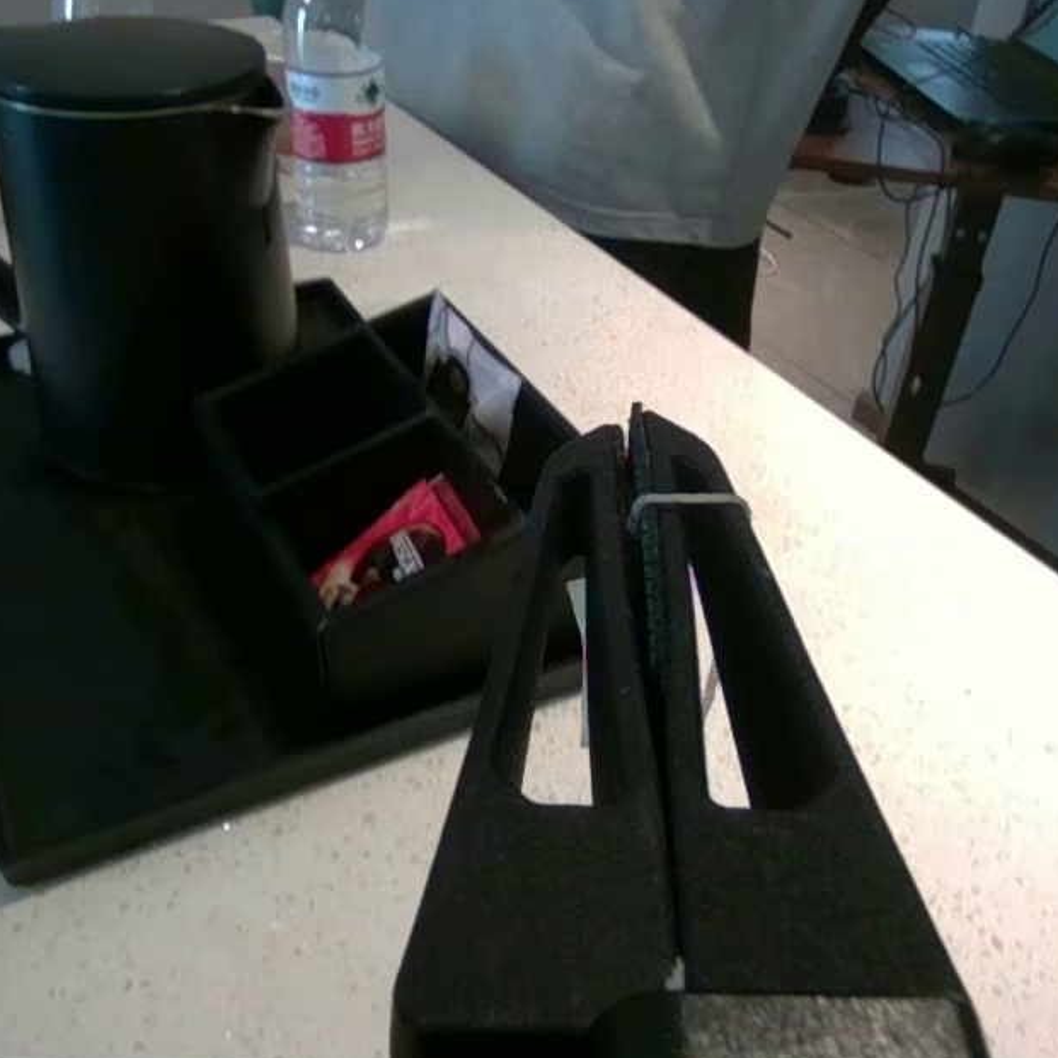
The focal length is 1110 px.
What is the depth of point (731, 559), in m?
0.108
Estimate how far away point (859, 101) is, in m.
1.273
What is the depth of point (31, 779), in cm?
39.9
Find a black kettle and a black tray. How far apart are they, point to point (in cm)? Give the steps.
Black kettle: pixel (130, 101), depth ≈ 44.0 cm
Black tray: pixel (174, 697), depth ≈ 43.3 cm
Offset in the image plane ≈ 23.8 cm
Depth offset = 44.0 − 43.3 = 0.7 cm
Total distance = √(offset in the image plane² + depth offset²) = √(23.8² + 0.7²) = 23.8 cm
